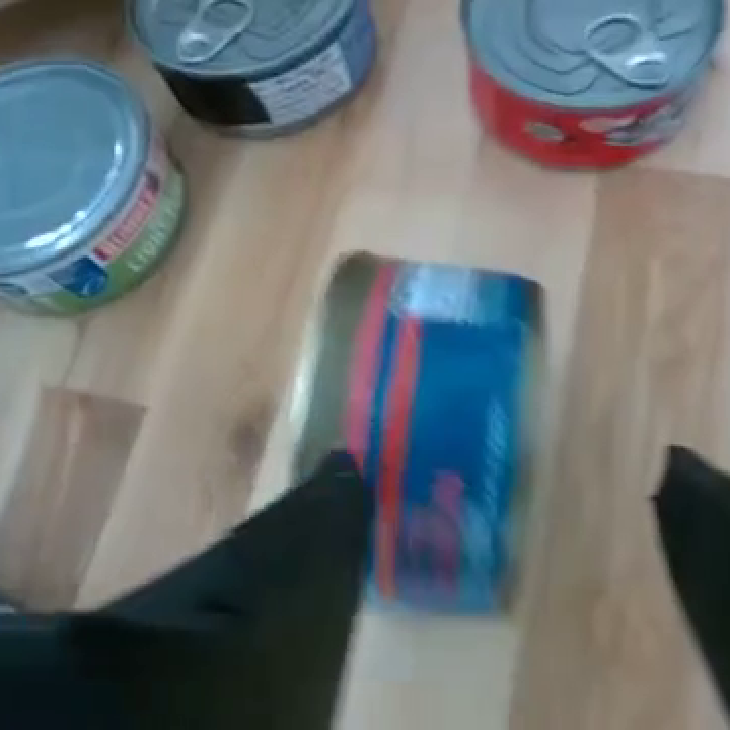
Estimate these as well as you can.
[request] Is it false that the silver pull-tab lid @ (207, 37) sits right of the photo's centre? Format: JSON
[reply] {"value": "yes"}
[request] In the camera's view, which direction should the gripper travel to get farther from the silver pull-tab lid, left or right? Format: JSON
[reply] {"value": "right"}
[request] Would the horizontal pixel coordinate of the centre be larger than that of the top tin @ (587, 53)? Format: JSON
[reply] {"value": "no"}
